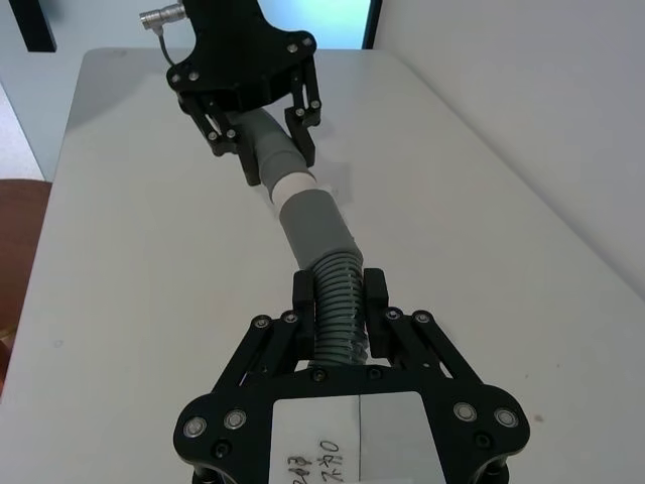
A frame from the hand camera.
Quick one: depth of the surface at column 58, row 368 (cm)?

28.1 centimetres

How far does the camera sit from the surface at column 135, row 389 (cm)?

27.2 centimetres

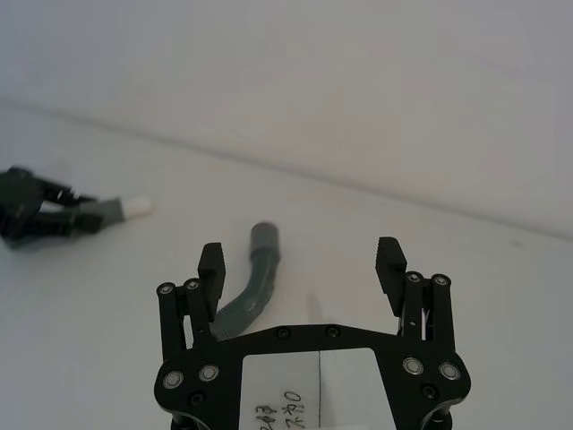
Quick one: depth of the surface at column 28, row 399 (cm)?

23.1 centimetres

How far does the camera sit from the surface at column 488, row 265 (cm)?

35.8 centimetres

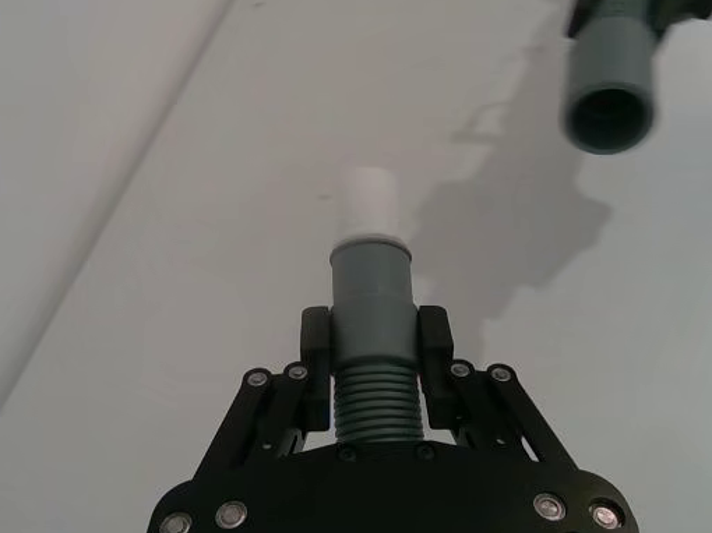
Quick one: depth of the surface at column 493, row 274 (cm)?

31.5 centimetres

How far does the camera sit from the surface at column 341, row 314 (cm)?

15.5 centimetres

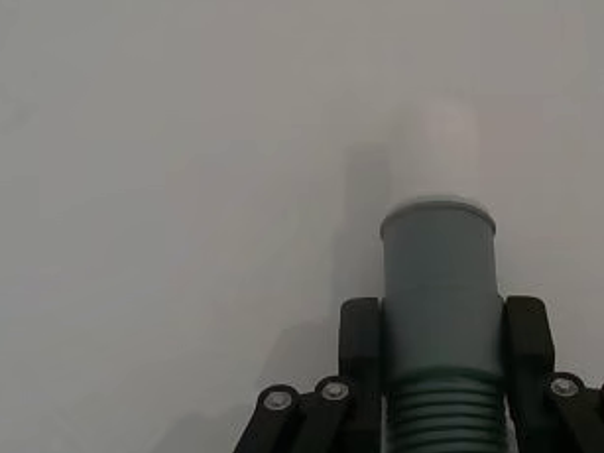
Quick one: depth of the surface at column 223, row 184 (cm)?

20.8 centimetres

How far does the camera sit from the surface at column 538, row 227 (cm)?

17.9 centimetres

